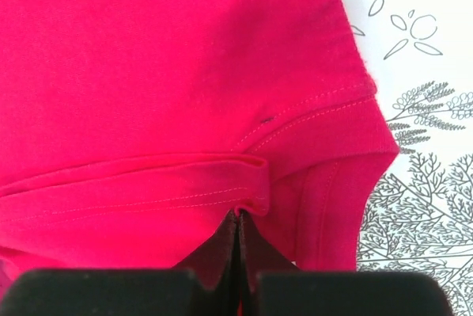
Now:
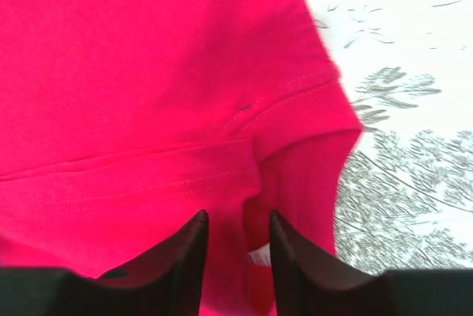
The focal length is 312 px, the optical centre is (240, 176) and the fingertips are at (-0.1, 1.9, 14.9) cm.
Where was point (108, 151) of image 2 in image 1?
[117, 159]
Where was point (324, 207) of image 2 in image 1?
[348, 230]
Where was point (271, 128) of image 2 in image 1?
[294, 145]
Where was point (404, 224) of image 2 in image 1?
[436, 255]
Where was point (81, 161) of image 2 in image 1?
[88, 166]
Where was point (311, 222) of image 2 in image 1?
[331, 245]
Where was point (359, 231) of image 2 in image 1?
[384, 258]
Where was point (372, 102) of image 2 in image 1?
[412, 121]
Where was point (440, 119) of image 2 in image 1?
out of view
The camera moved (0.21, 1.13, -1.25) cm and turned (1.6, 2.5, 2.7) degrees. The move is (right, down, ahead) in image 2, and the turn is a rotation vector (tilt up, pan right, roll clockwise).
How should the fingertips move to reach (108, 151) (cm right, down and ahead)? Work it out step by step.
Same point in image 1: (117, 159)
Lens distortion: small
With the camera's turn undone = (117, 159) rotated by (-1.6, -2.5, -2.7) degrees = (101, 174)
Parallax in y = 174 - 151 = 23 px
Pixels from centre = 174 - 176 = -2 px
Depth = (focal length * move down - pixels from centre * move ahead) / parallax = (312 * 1.13 - (-2) * (-1.25)) / 23 = (352.56 - 2.5) / 23 = 350.06 / 23 = 15.2 cm
Right of the camera = (x - centre x) * depth / focal length = (108 - 240) * 15.2 / 312 = -6.4 cm
Down from the camera = (y - centre y) * depth / focal length = (151 - 176) * 15.2 / 312 = -1.2 cm
Offset = (right, down, depth) - fingertips = (-6.4, -1.2, 15.2) - (-0.1, 1.9, 14.9) = (-6.3, -3.1, 0.3) cm
Between the fingers? no
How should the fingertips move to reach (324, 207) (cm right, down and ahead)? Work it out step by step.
Same point in image 1: (348, 230)
Lens distortion: small
With the camera's turn undone = (348, 230) rotated by (-1.6, -2.5, -2.7) degrees = (336, 233)
Parallax in y = 233 - 207 = 26 px
Pixels from centre = 233 - 176 = 57 px
Depth = (focal length * move down - pixels from centre * move ahead) / parallax = (312 * 1.13 - 57 * (-1.25)) / 26 = (352.56 - (-71.25)) / 26 = 423.81 / 26 = 16.3 cm
Right of the camera = (x - centre x) * depth / focal length = (324 - 240) * 16.3 / 312 = 4.4 cm
Down from the camera = (y - centre y) * depth / focal length = (207 - 176) * 16.3 / 312 = 1.6 cm
Offset = (right, down, depth) - fingertips = (4.4, 1.6, 16.3) - (-0.1, 1.9, 14.9) = (4.5, -0.3, 1.4) cm
Between the fingers? maybe
